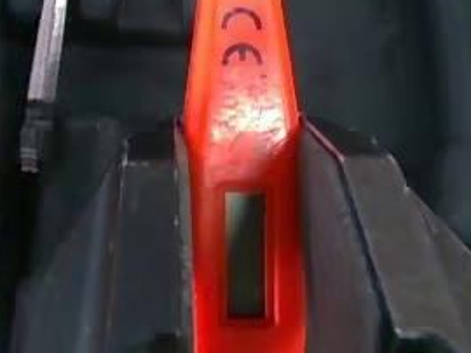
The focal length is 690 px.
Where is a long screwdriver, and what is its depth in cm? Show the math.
Location: (239, 110)
Endpoints: (185, 101), (295, 99)
Span in the image = √((295 − 185)² + (101 − 99)²) = 110 px
True span ≈ 1.5 cm
Distance from the camera = focal length × true span ÷ span in the image = 690 × 1.5 ÷ 110 = 9.4 cm
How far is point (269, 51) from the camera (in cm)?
9.8
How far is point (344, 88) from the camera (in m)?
0.15
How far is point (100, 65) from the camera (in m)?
0.15
